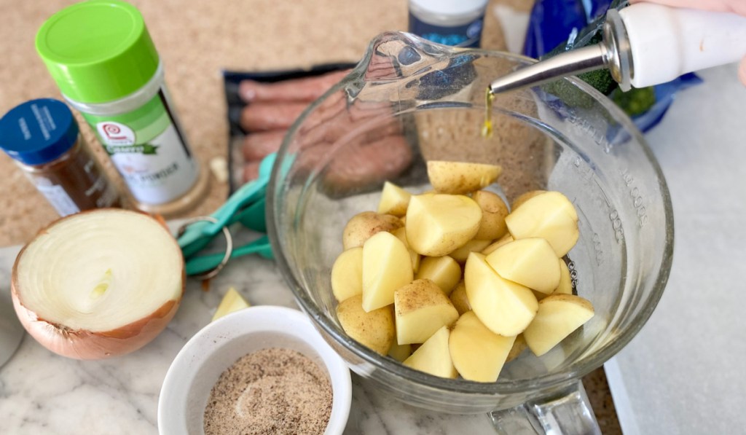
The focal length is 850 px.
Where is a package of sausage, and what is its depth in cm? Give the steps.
Location: (269, 111)
Edges: (229, 171), (331, 63)
Apparent span = √((331 − 229)² + (171 − 63)²) = 149 px
Actual span ≈ 11.2 cm
Distance from the camera = focal length × actual span / apparent span = 850 × 11.2 / 149 = 63.9 cm
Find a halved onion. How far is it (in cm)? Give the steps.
Location: (98, 283)
Edges: (14, 306), (182, 259)
Apparent span = √((182 − 14)² + (306 − 259)²) = 174 px
Actual span ≈ 9.1 cm
Distance from the camera = focal length × actual span / apparent span = 850 × 9.1 / 174 = 44.5 cm
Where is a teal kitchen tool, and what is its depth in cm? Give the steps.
Location: (221, 221)
Edges: (187, 275), (274, 154)
Apparent span = √((274 − 187)² + (275 − 154)²) = 149 px
Actual span ≈ 8.7 cm
Distance from the camera = focal length × actual span / apparent span = 850 × 8.7 / 149 = 49.6 cm
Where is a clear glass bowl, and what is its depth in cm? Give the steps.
Location: (529, 152)
Edges: (288, 134), (666, 269)
Apparent span = √((666 − 288)² + (269 − 134)²) = 401 px
Actual span ≈ 21.3 cm
Distance from the camera = focal length × actual span / apparent span = 850 × 21.3 / 401 = 45.1 cm
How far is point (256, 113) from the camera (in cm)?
63.7
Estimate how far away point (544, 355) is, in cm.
41.9
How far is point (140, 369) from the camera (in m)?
0.457
